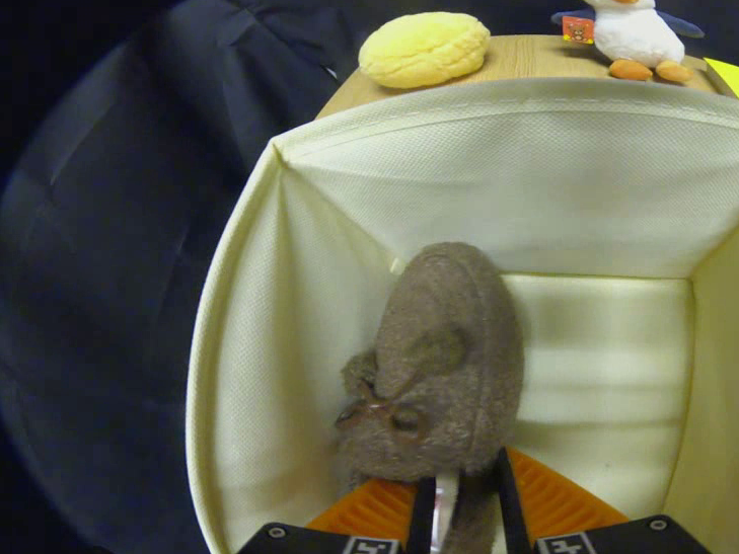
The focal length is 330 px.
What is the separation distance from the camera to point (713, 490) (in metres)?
0.058

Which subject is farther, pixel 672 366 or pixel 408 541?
pixel 672 366

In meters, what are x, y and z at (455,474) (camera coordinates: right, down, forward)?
(0.027, 0.082, 0.098)

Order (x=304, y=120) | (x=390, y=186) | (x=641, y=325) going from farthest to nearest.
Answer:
(x=304, y=120) → (x=641, y=325) → (x=390, y=186)

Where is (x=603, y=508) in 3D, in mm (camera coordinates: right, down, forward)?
(62, 76, 54)

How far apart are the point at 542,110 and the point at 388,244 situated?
121 mm

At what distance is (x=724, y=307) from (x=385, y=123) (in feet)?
0.640

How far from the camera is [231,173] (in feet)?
2.353

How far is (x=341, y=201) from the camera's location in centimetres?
14.9

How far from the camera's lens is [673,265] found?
137 millimetres

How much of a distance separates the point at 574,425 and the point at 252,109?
2.917 ft

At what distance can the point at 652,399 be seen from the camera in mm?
140

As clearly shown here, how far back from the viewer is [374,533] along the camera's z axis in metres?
0.066

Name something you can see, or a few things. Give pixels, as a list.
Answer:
- wooden tabletop (525, 55)
- yellow bun-shaped toy (424, 49)
- plush penguin (634, 26)
- storage box (531, 184)

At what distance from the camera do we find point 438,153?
0.356 feet

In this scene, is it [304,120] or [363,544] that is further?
[304,120]

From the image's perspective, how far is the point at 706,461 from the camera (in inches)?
3.09

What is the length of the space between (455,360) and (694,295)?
17.7cm
